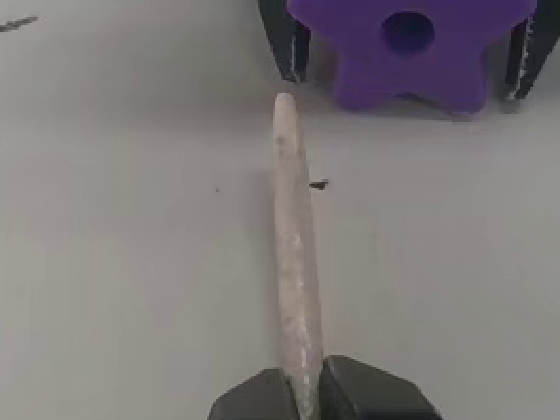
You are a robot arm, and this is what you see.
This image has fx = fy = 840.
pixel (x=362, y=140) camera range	13.2 cm.
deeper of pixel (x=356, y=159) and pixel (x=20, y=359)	Pixel (x=356, y=159).
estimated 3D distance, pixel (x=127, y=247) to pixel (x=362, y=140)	4.1 cm.
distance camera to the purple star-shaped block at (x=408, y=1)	11.6 cm.
